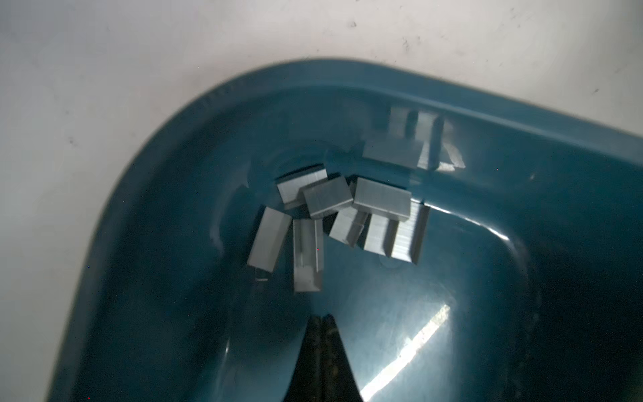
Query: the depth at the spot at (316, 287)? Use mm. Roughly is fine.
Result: 105
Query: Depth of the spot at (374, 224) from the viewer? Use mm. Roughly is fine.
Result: 103
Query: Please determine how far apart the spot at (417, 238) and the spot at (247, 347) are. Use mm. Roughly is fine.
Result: 92
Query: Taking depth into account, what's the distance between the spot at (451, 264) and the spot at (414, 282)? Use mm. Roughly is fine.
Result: 20
